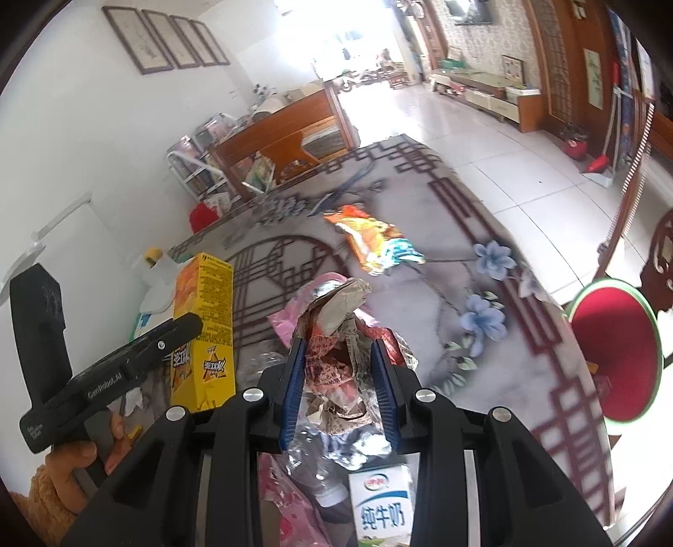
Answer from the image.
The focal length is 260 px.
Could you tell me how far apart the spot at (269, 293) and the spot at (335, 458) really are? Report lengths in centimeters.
30.0 cm
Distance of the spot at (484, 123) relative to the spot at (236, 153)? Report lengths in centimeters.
247.5 cm
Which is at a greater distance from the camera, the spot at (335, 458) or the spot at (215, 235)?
the spot at (215, 235)
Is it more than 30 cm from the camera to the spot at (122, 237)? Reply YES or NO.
YES
